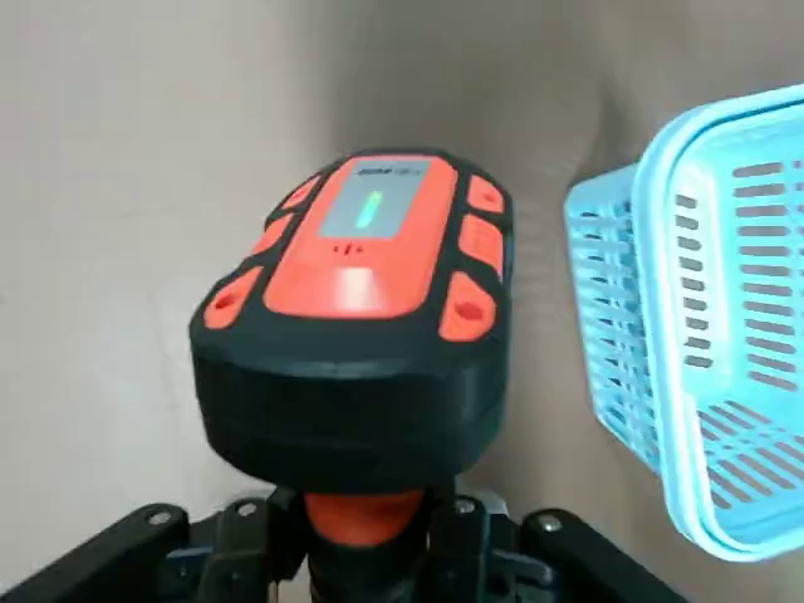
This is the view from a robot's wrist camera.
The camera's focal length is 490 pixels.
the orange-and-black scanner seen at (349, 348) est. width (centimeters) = 5.8
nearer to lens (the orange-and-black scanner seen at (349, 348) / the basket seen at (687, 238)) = orange-and-black scanner
